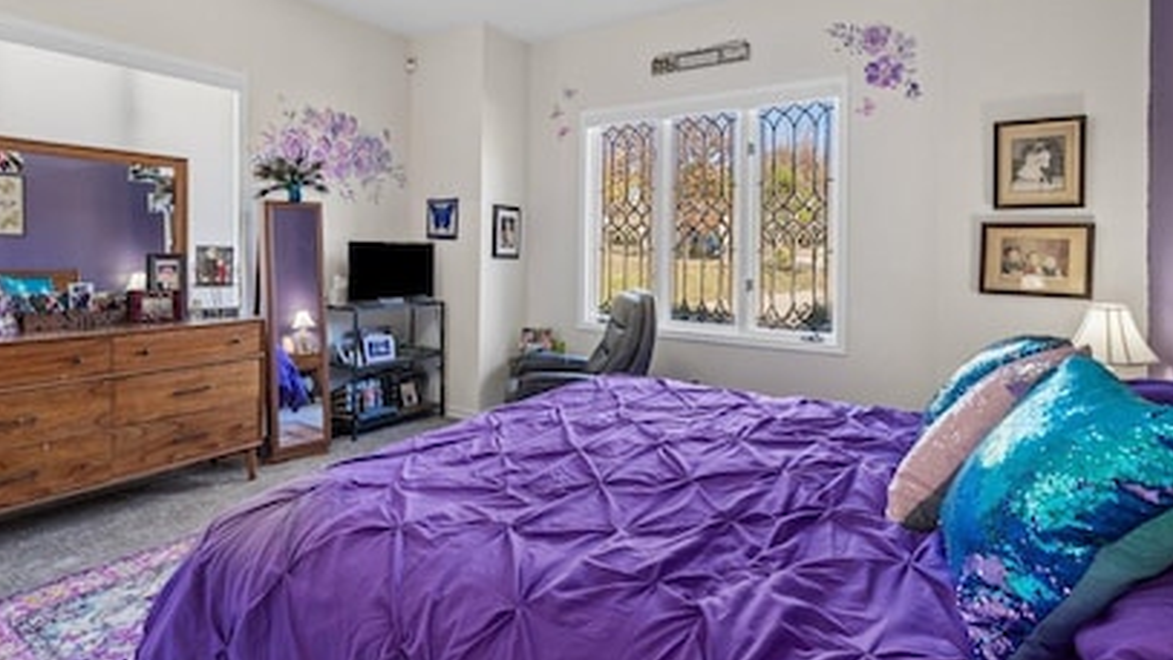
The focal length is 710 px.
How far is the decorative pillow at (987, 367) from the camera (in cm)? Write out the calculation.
Edges: (923, 420), (1065, 338)
Physical span ≈ 42.6 cm
Apparent span = √((1065 - 923)² + (420 - 338)²) = 164 px
Depth = focal length · physical span / apparent span = 710 · 42.6 / 164 = 184.4 cm
